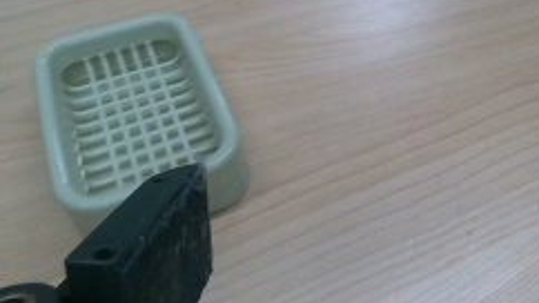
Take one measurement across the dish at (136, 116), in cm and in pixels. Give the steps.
True span ≈ 8.4 cm
Edges: (45, 147), (225, 104)
Span in the image = √((225 − 45)² + (147 − 104)²) = 185 px
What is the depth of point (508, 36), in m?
0.327
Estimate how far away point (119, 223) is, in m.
0.075
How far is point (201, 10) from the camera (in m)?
0.332
